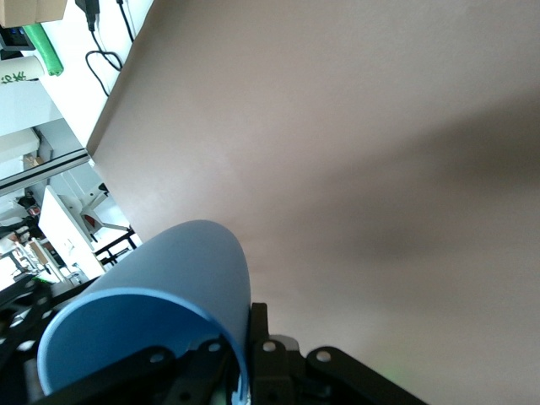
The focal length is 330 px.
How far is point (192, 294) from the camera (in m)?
0.109
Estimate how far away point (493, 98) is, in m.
0.318
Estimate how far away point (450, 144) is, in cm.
36.3
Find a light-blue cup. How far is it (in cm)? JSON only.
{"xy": [177, 294], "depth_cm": 10.5}
